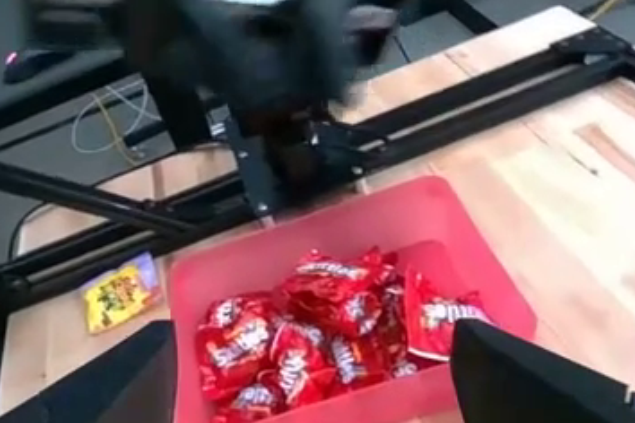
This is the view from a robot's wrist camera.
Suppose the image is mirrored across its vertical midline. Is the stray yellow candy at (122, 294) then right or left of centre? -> Right.
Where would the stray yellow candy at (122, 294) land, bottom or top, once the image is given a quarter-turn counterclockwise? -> Bottom.
